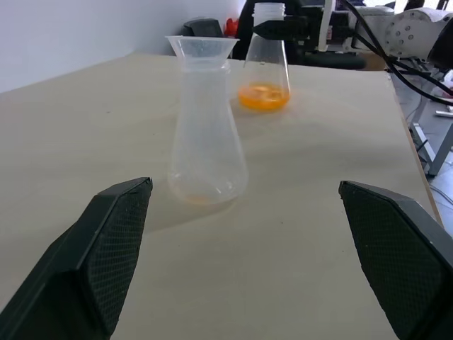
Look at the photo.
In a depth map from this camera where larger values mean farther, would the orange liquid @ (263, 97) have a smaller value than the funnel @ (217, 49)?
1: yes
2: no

2

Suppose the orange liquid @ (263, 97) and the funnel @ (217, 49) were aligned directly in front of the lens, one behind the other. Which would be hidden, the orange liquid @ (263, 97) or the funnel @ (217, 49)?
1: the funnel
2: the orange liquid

2

